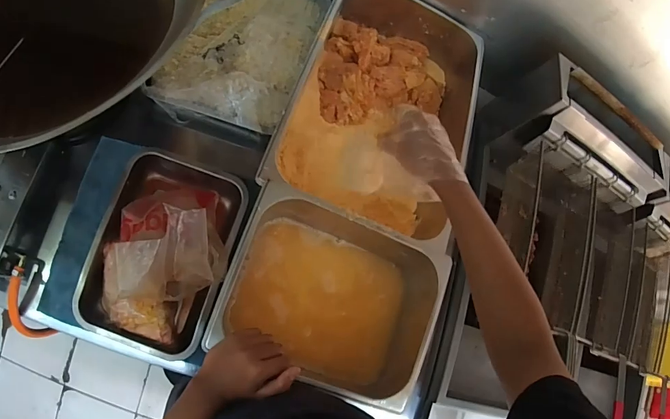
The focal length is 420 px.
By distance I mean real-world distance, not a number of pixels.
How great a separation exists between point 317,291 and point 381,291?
0.120 metres

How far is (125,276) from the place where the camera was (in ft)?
1.713

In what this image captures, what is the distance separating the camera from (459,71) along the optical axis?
90.5cm

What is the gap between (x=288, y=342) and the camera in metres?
0.641

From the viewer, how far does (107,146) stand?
0.670 metres

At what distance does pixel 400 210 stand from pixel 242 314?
0.361 meters

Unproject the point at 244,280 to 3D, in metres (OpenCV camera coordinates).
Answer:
(-0.145, 0.113, 0.658)

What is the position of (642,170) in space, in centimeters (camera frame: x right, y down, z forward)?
(69.0, -11.2, 75.1)

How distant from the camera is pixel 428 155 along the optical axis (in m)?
0.554

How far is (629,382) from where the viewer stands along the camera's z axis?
35.97 inches

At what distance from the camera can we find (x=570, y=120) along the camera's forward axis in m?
0.848

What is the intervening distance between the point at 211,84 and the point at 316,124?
0.677ft

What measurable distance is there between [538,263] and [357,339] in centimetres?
47.3

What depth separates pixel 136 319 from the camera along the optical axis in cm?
57.7

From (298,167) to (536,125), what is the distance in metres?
0.475

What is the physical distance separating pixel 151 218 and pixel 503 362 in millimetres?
525

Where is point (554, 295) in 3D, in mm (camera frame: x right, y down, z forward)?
(503, 178, 846)

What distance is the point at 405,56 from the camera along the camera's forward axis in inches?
35.07
